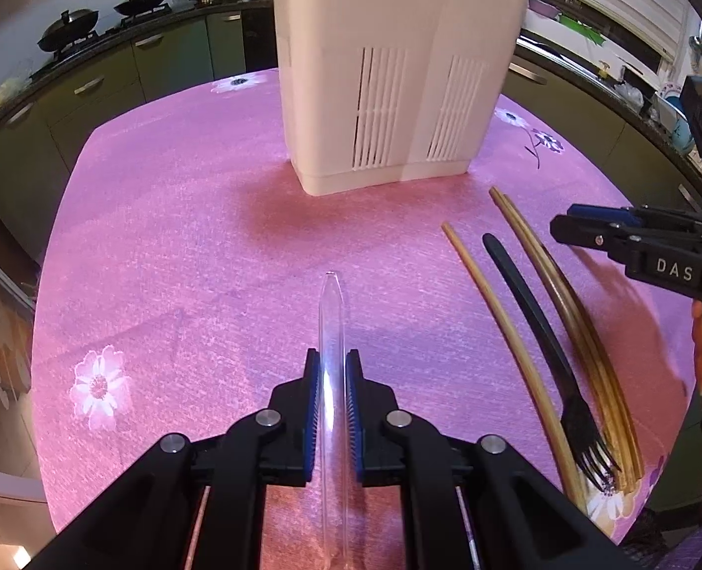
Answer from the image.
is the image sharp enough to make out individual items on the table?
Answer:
Yes, the items on the table are clear enough to tell apart.
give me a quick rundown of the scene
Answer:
A gripper is holding a clear, narrow item over a pink flowered tablecloth in a kitchen. A pale slotted container stands at the back, with wooden sticks and a black fork lying to the right. Part of another black gripper comes in from the right edge.
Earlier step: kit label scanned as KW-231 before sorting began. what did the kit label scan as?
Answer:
KW-231
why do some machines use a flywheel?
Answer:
It stores rotational energy and smooths out changes in speed.
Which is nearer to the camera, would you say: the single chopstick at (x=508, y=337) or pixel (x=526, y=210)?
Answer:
the single chopstick at (x=508, y=337)
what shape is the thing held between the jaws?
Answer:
long and thin, tapered tip
